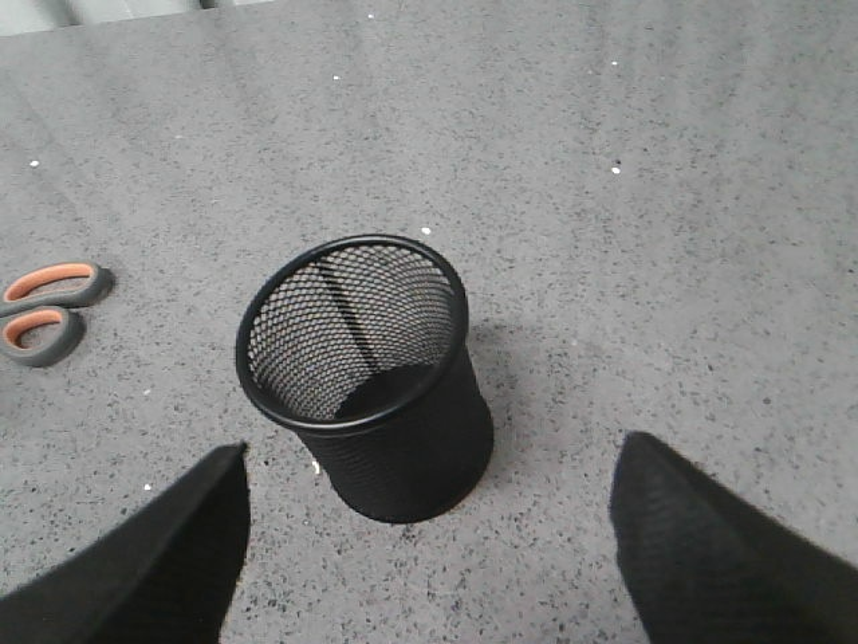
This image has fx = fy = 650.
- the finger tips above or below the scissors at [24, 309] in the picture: Below
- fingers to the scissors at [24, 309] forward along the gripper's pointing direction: 30.4 cm
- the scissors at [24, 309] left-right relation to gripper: Left
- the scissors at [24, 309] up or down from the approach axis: Down
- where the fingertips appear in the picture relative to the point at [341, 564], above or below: Above
